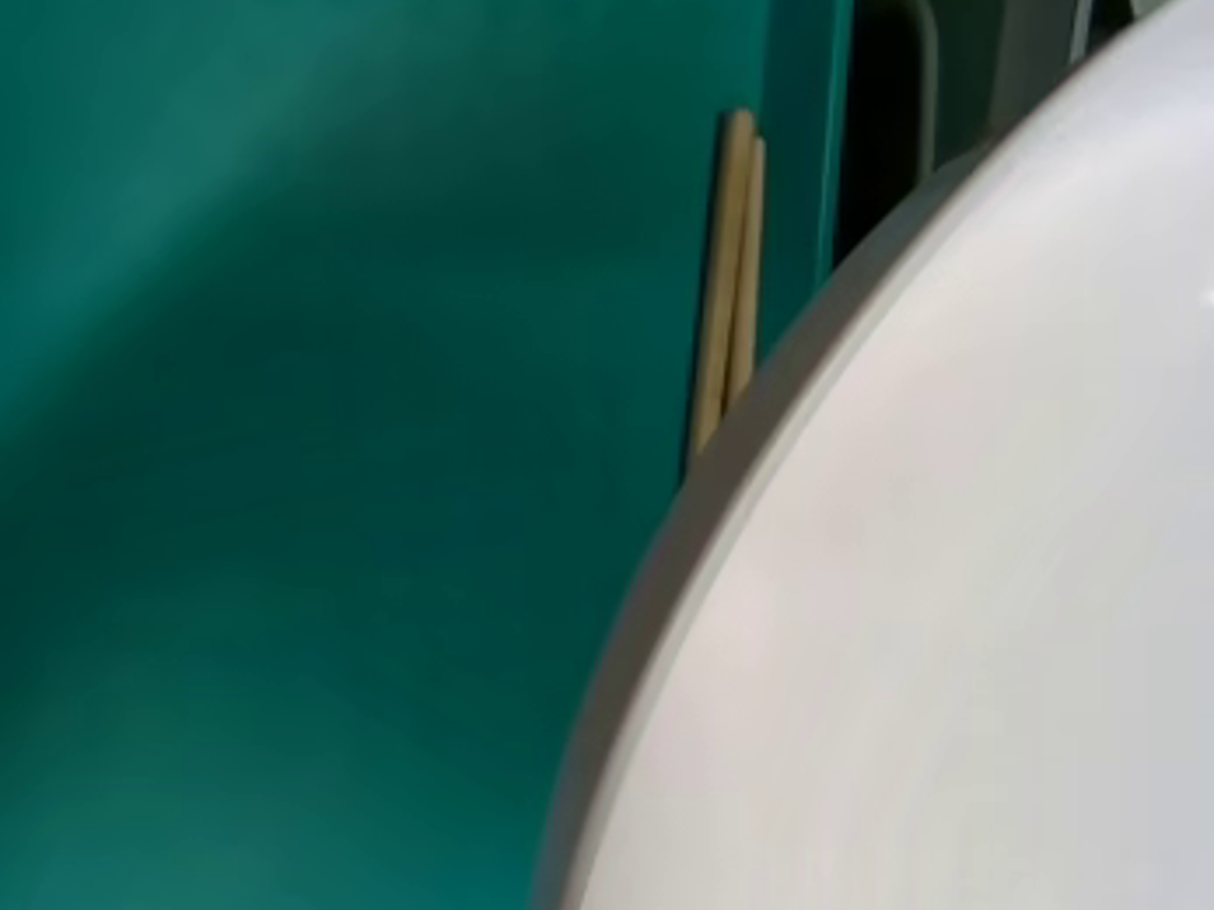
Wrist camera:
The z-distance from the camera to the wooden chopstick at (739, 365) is 305 millimetres.
